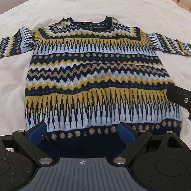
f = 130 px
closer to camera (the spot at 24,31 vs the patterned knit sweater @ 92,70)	The patterned knit sweater @ 92,70
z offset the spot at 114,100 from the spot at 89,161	0.19 m
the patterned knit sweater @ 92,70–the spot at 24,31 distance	0.28 m
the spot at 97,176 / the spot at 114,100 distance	0.21 m
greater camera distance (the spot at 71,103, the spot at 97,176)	The spot at 71,103
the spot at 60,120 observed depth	0.23 m
